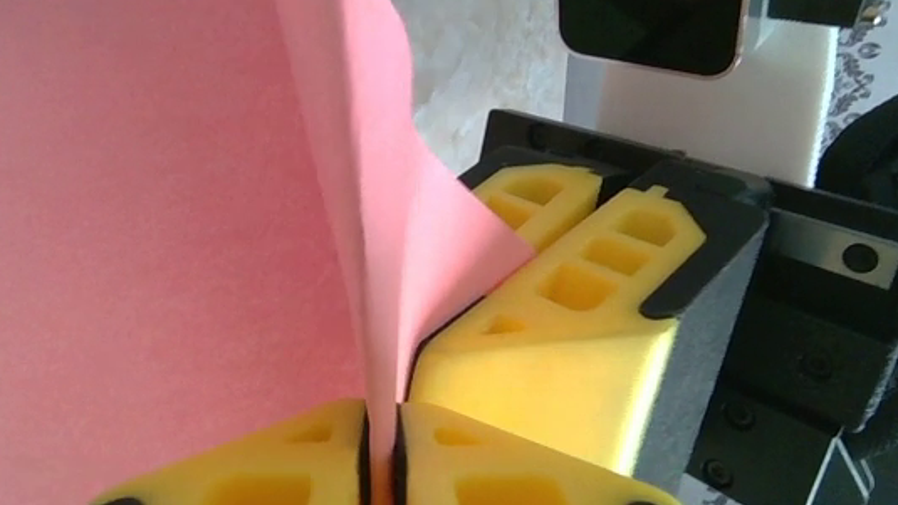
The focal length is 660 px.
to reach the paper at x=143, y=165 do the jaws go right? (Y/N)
N

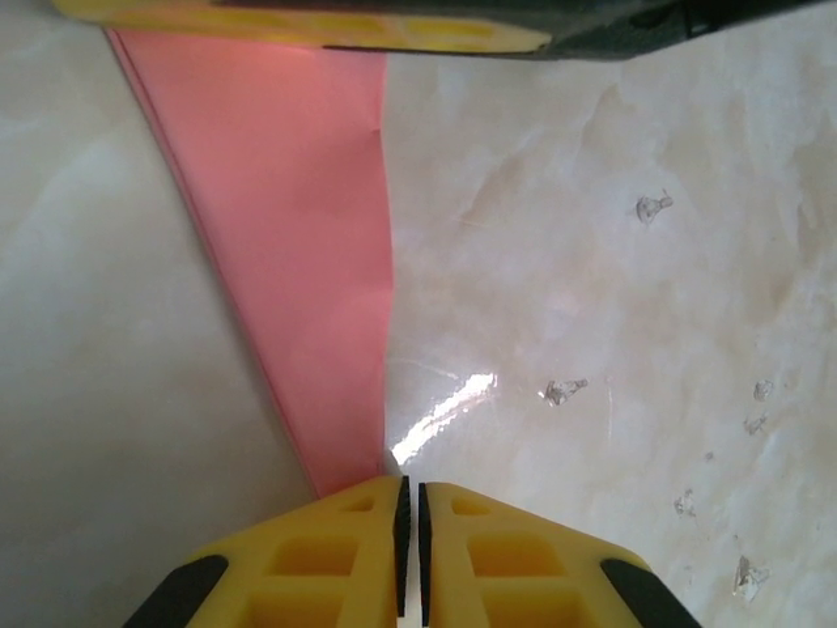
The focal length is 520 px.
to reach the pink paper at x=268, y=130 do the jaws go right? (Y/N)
N

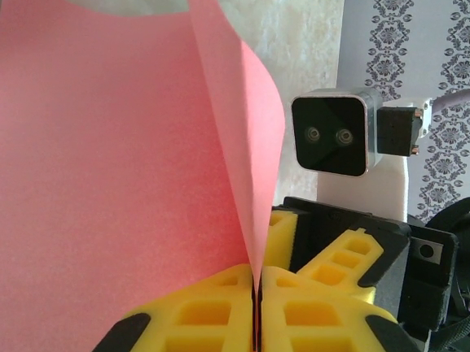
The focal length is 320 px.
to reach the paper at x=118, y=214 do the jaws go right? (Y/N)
N

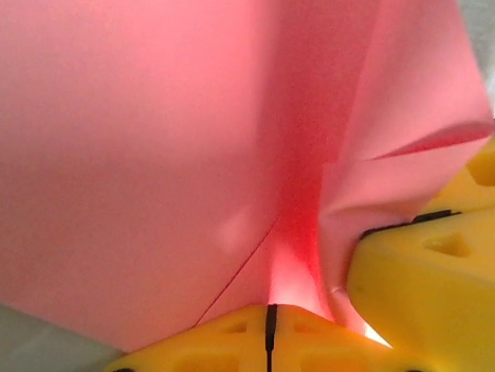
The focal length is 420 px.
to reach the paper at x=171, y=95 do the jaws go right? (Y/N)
N

